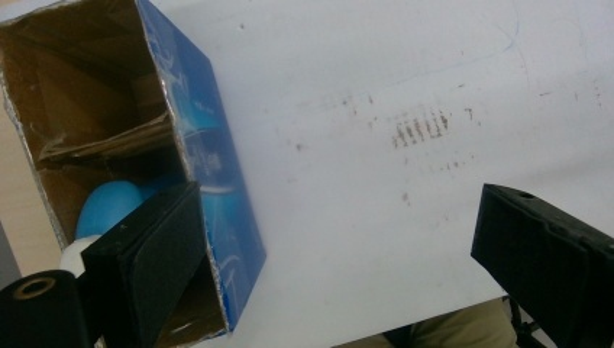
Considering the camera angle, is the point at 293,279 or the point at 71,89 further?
the point at 293,279

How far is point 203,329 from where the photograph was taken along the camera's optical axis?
239mm

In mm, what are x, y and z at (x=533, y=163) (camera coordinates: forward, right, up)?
(392, 284, 14)

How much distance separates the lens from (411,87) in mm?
380

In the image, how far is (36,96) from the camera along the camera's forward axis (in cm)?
22.8

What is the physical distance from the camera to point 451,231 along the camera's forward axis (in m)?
0.395

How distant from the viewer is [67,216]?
0.729 ft

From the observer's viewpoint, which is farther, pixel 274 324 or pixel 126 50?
pixel 274 324

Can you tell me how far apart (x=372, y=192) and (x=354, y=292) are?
0.129 m

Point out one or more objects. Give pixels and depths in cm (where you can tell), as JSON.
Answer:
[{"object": "open box", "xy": [210, 180], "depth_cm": 24.7}, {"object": "white cap", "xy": [76, 255]}, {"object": "white paper sheet", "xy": [348, 202], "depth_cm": 38.8}]

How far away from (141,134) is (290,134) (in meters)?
0.178

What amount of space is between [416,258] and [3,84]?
0.423m

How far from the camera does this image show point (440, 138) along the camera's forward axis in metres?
0.386

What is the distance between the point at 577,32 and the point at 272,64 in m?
0.372

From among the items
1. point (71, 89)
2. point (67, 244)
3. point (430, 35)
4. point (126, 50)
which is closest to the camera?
point (67, 244)

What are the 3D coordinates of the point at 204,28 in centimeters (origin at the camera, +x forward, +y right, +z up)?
(36.6, -12.0, 17.1)

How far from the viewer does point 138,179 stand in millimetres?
320

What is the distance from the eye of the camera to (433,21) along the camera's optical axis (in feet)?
1.228
